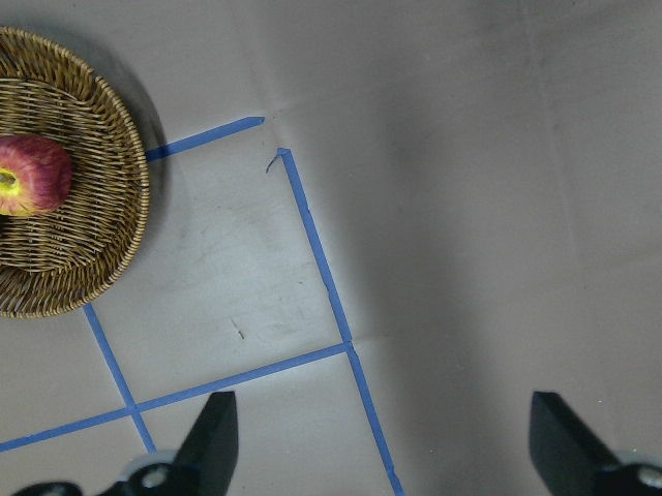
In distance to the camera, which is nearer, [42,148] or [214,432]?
[214,432]

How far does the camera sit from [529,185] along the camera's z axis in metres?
0.449

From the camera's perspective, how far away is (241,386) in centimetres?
48.7

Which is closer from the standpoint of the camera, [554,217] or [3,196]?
[3,196]

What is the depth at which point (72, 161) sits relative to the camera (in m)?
0.441

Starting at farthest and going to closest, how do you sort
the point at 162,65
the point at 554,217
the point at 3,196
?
1. the point at 554,217
2. the point at 162,65
3. the point at 3,196

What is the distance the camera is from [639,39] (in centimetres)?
42.6

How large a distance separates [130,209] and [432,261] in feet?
0.938

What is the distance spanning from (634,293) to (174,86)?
18.94 inches

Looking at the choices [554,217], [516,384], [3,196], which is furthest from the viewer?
[516,384]

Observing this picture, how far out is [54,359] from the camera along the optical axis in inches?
18.94

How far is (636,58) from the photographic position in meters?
0.429

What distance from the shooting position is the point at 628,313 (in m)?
0.474

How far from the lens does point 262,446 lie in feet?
1.644

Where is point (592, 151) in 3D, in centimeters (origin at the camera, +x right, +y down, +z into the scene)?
(23.8, -8.9, 44.4)

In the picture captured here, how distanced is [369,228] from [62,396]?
35.8 cm

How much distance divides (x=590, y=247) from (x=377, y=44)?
278mm

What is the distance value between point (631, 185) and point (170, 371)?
484 mm

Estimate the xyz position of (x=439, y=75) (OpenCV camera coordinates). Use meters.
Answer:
(0.093, -0.154, 0.430)

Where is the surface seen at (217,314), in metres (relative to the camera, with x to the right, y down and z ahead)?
(-0.116, 0.067, 0.472)

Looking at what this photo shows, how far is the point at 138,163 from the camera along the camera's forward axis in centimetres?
41.6

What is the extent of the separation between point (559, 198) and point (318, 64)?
0.841 feet

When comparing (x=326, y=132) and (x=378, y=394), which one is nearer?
(x=326, y=132)
